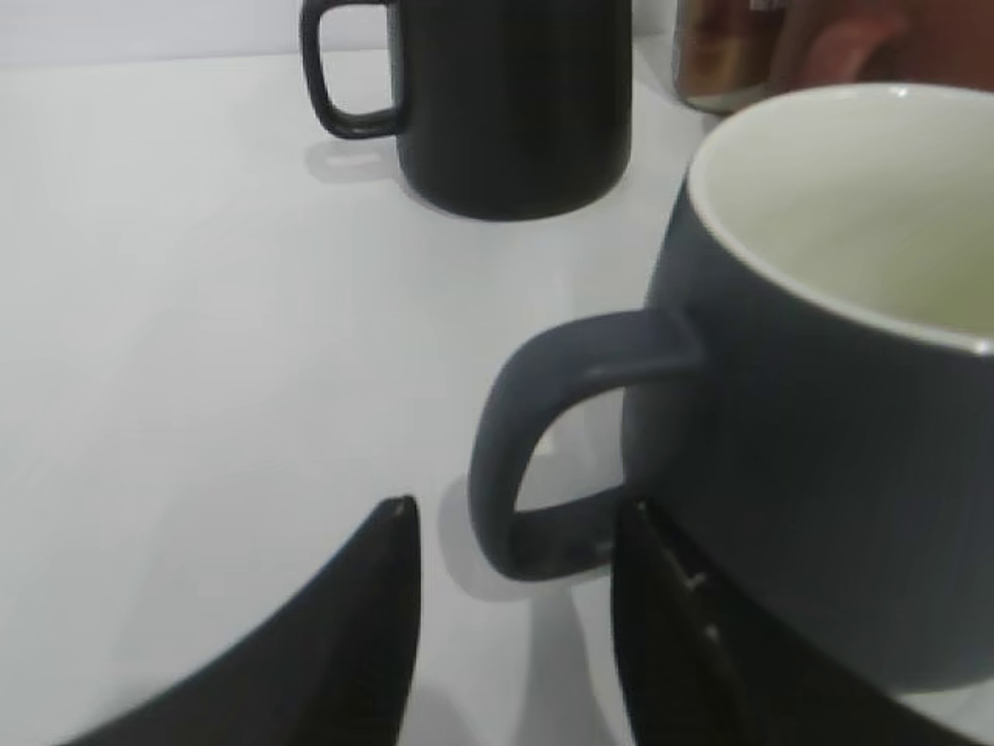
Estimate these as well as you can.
gripper lateral delta to the bottle located at (726, 38) - Right by 8.9 centimetres
the black cup located at (508, 120) fingertip range - 16.6 centimetres
remaining gripper advance to the bottle located at (726, 38) - 23.5 centimetres
vertical aim offset for the bottle located at (726, 38), gripper frame - Up by 7.8 centimetres
